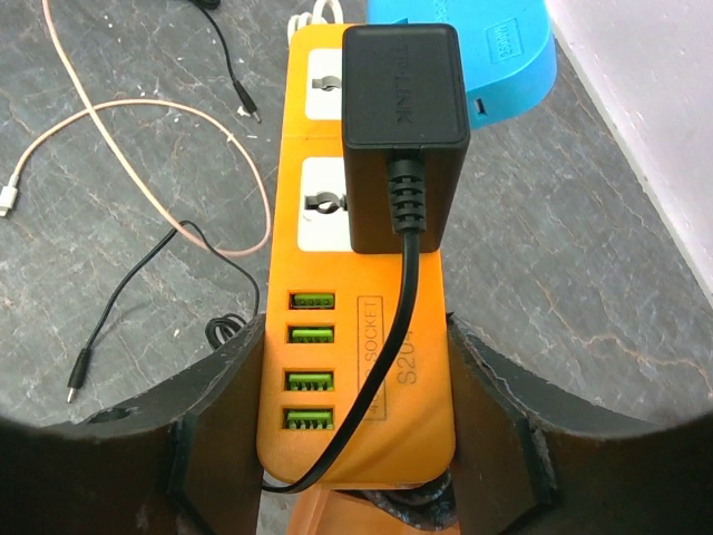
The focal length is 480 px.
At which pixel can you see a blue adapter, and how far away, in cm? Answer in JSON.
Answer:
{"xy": [500, 57], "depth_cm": 13.2}

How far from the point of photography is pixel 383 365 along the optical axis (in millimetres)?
105

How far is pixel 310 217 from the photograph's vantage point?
0.140 metres

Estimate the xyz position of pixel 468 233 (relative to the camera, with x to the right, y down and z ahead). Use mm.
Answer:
(101, -31, 433)

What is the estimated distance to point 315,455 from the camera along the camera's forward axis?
113 millimetres

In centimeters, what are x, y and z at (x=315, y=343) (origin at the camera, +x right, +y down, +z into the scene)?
(-1.0, 2.0, 12.4)

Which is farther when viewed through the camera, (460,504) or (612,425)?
(460,504)

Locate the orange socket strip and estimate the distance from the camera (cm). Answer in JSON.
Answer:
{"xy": [339, 273], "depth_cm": 13.2}

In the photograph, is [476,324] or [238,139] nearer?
[238,139]

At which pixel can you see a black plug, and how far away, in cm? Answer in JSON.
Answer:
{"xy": [404, 124], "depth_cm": 9.6}

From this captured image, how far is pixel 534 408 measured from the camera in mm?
77

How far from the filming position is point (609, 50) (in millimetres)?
504

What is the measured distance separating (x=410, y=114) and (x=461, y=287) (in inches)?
13.28

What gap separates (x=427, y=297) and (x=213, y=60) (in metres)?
0.347

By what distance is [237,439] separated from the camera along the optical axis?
9.8 cm

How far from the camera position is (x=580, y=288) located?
459mm

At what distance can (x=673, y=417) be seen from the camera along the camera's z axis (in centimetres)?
46.0

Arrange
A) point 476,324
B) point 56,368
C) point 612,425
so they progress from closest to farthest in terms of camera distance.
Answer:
point 612,425, point 56,368, point 476,324

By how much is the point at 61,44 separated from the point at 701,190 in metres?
0.601

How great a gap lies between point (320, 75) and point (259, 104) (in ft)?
0.835
